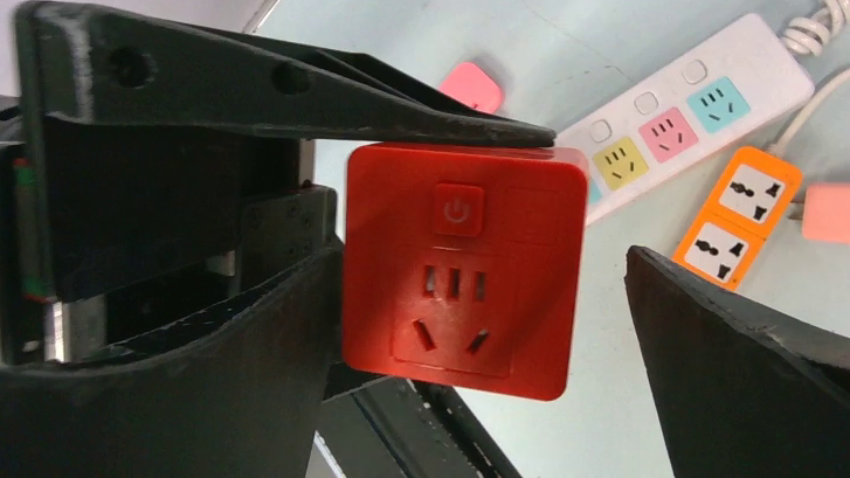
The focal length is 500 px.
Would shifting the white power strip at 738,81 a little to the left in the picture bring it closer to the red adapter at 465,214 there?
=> yes
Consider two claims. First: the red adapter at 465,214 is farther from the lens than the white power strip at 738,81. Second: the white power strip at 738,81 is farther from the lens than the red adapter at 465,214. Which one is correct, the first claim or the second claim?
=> the second claim
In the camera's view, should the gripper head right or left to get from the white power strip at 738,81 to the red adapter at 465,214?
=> left
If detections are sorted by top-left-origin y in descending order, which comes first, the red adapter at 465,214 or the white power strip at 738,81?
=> the red adapter
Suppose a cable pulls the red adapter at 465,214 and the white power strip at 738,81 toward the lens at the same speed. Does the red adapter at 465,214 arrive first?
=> yes
